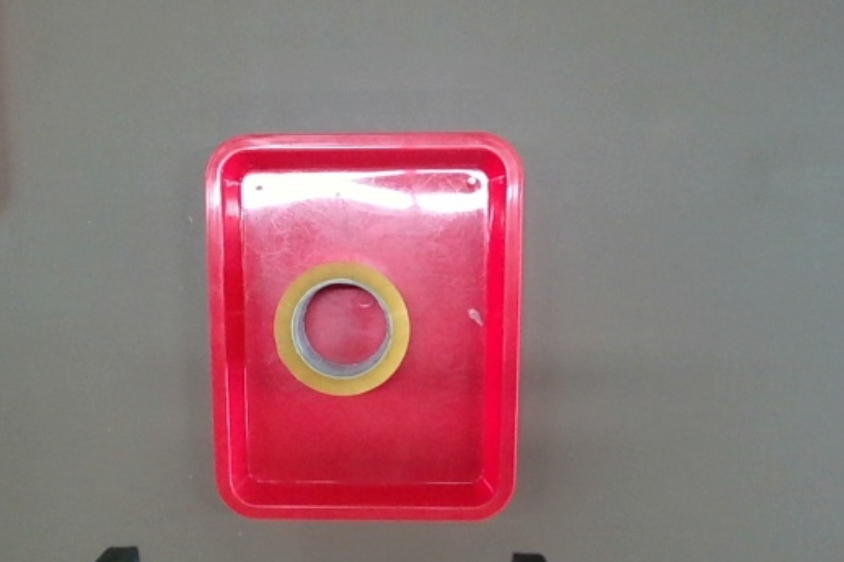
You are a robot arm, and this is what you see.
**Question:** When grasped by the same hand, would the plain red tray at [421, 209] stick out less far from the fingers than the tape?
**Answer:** no

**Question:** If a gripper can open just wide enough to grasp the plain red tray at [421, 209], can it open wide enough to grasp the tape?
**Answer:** yes

